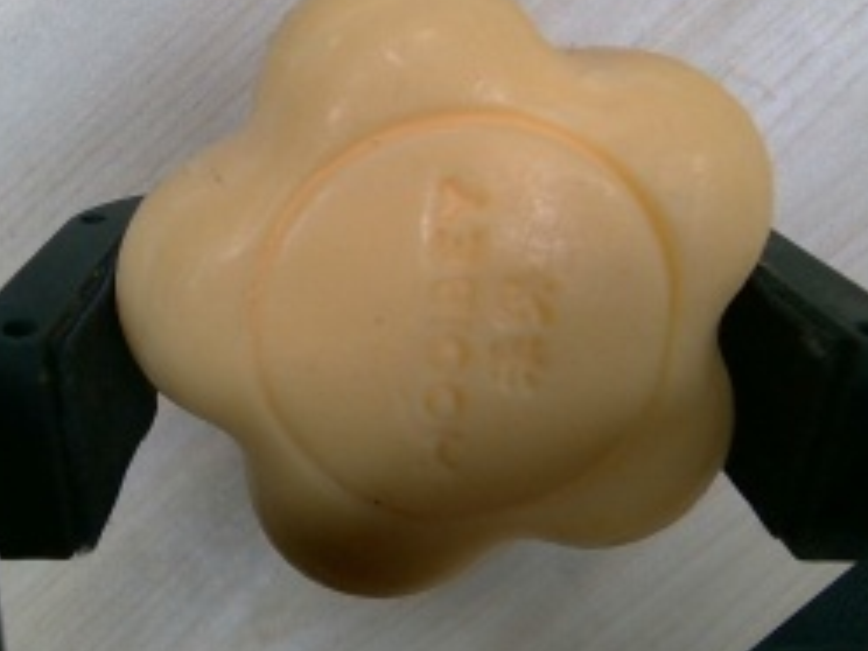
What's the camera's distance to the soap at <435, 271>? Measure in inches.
Around 2.7 in.
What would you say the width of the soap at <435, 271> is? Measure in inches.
Around 2.6 in.
